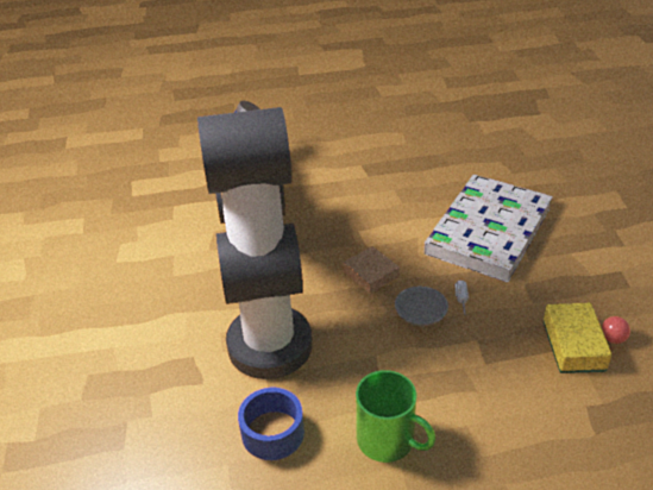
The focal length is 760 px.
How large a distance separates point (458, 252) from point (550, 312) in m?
0.203

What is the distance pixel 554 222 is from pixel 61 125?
1131mm

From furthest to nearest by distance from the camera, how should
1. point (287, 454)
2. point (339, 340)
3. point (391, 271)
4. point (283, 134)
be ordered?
point (391, 271), point (339, 340), point (287, 454), point (283, 134)

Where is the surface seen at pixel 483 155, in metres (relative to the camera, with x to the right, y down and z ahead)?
(0.335, -0.191, 1.630)

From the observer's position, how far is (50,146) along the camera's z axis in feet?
5.627

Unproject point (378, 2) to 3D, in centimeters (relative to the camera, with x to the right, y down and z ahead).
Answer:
(15.4, -71.0, 223.9)

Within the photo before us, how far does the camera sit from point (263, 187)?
3.369ft

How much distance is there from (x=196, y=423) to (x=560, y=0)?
1.688 metres

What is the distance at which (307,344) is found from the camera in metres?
1.198

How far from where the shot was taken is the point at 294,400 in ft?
3.602

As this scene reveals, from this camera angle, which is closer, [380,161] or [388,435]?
[388,435]

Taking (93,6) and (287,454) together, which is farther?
(93,6)

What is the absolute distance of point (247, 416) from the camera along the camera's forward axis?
1.111 metres

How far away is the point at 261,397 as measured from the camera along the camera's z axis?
1.115 metres

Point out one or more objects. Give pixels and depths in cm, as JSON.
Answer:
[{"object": "book", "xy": [488, 227], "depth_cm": 140.2}, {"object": "box", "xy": [371, 269], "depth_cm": 133.6}, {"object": "bowl", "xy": [421, 306], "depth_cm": 129.2}]

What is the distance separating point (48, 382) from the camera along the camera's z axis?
1200 mm

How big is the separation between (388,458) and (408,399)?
0.284ft

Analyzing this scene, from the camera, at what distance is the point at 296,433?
1.070m
